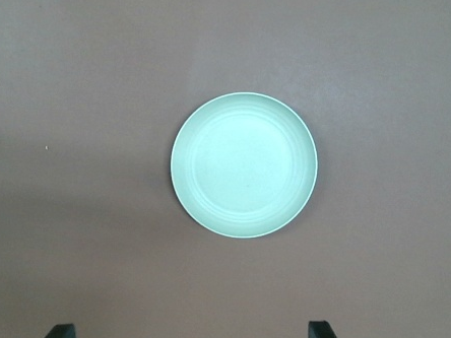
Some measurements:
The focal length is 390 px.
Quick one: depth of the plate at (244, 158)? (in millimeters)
616 millimeters
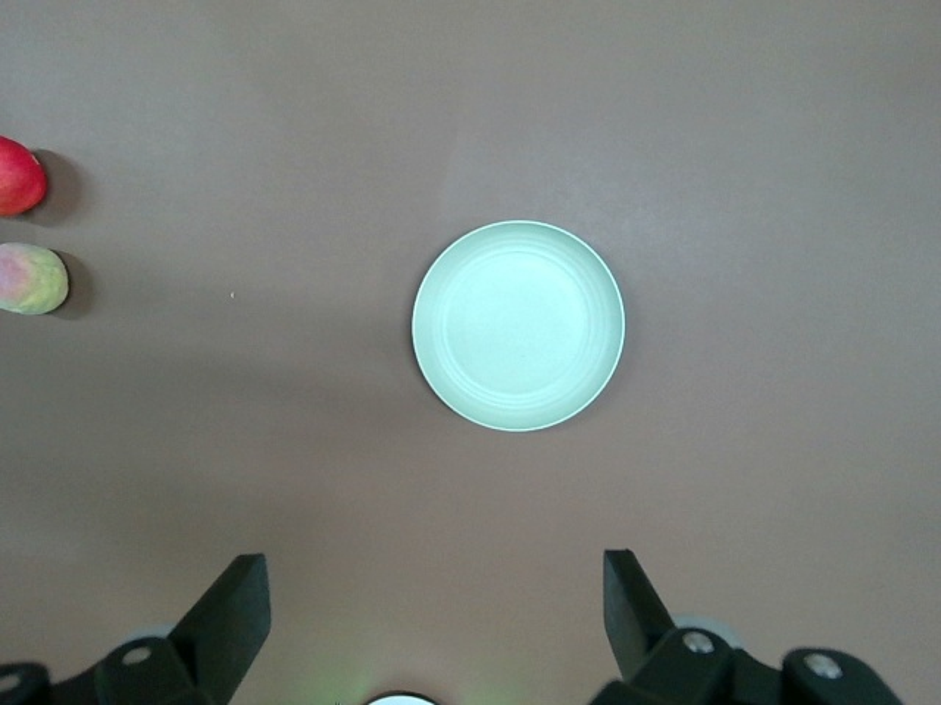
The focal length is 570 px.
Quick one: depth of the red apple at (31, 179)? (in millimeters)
579 millimeters
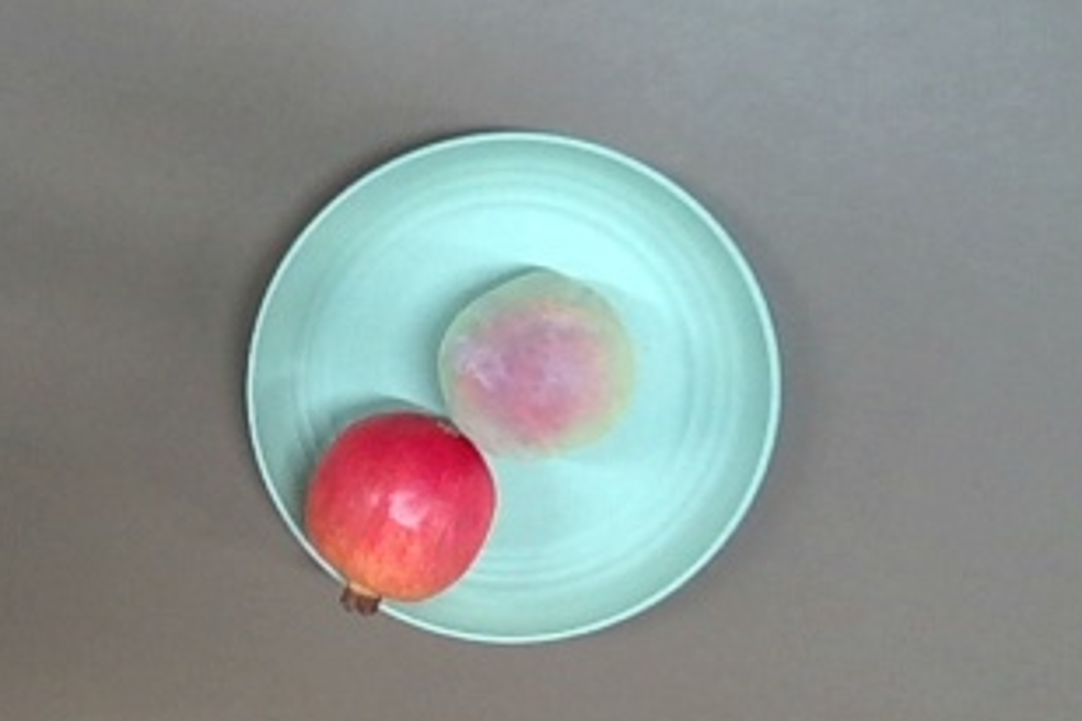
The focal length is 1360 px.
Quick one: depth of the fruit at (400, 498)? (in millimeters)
544 millimeters
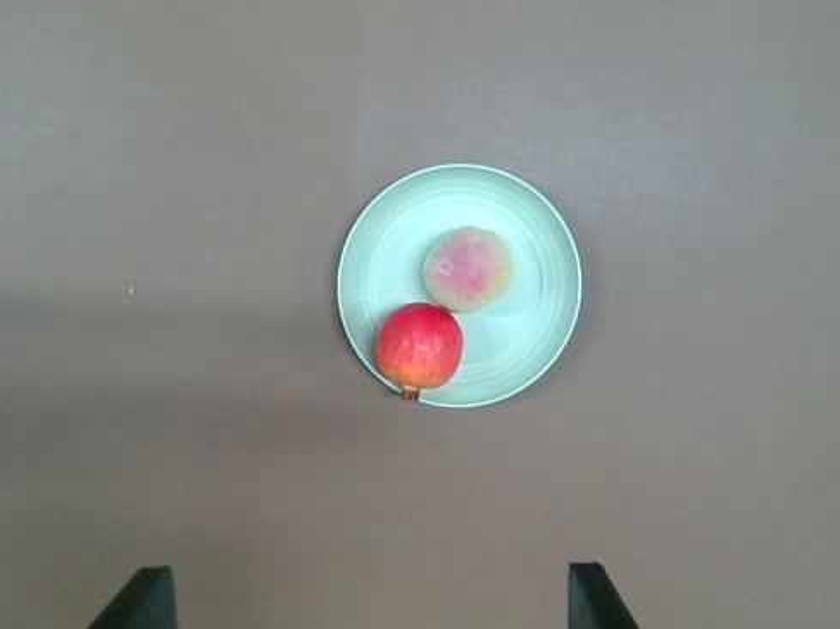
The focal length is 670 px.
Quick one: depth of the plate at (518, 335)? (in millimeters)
635 millimeters
